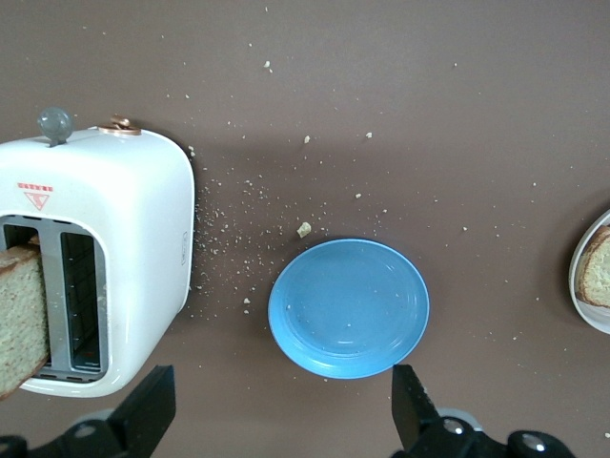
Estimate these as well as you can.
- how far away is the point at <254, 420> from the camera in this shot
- Approximately 0.546 m.
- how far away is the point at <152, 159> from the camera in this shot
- Approximately 0.332 m.
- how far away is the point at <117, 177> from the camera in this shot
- Approximately 0.276 m.
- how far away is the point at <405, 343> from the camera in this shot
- Approximately 0.478 m.
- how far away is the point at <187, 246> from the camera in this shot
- Approximately 0.418 m.
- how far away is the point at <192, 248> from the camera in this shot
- Approximately 0.452 m.
